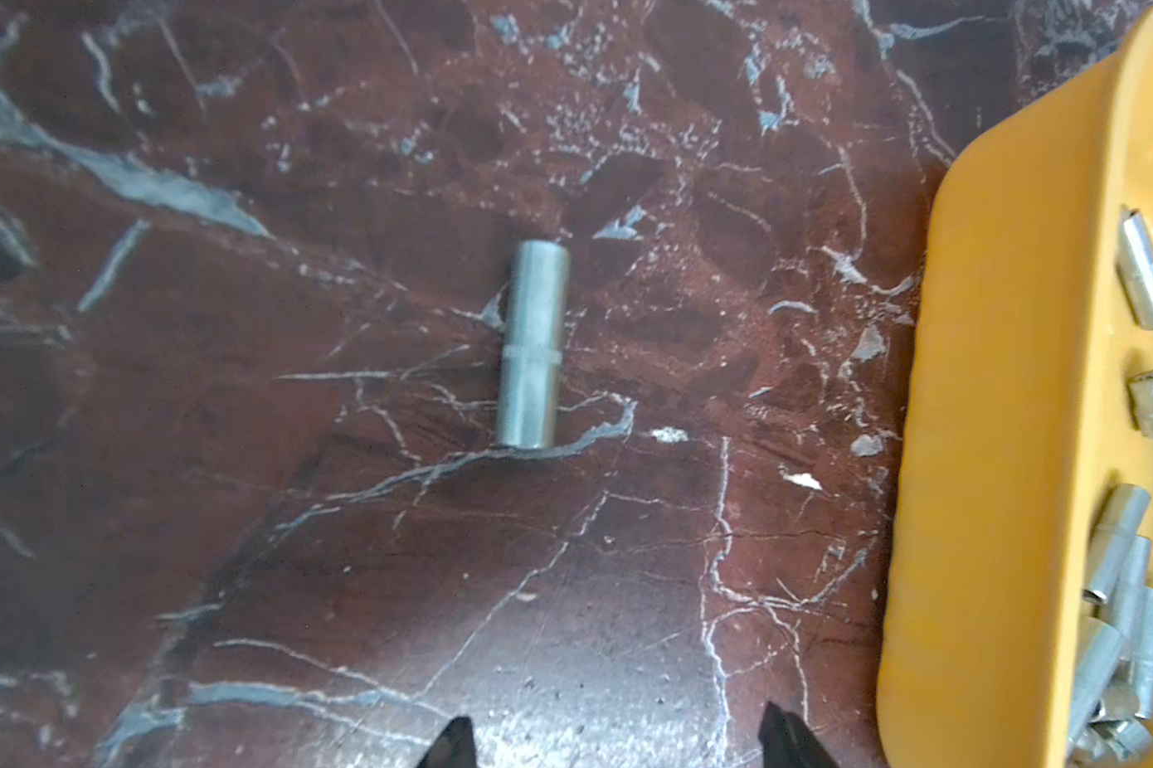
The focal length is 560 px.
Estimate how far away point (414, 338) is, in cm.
13.9
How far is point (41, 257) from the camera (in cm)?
11.5
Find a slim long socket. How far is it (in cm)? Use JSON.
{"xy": [1124, 512], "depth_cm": 21.9}
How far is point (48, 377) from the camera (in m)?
0.115
